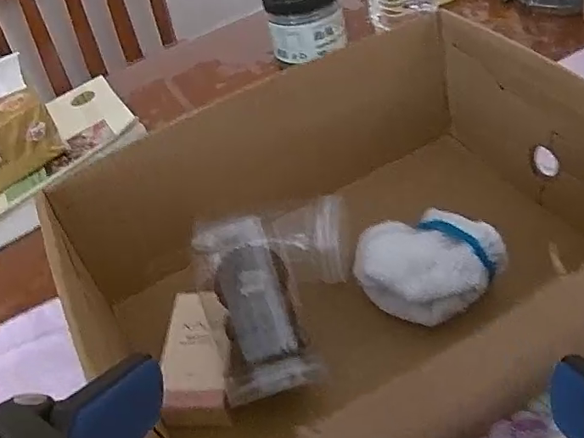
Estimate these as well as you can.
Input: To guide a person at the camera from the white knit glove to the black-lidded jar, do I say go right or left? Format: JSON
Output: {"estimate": "left"}
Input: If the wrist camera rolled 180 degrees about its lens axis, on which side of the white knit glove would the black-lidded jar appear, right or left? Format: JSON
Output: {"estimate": "right"}
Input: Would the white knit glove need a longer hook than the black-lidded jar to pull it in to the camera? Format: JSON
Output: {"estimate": "no"}
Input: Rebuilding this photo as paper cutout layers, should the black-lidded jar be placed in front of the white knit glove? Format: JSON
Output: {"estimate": "no"}
